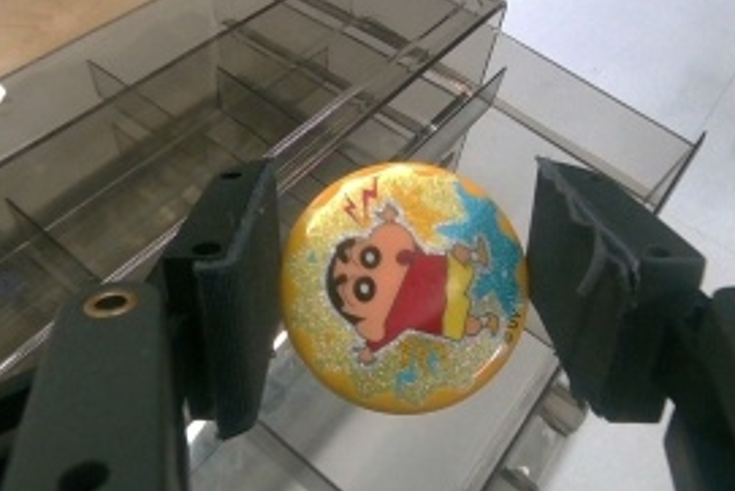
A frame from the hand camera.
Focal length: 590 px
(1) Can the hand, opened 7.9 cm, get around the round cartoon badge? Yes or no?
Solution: yes
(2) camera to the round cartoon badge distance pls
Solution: 9.4 cm
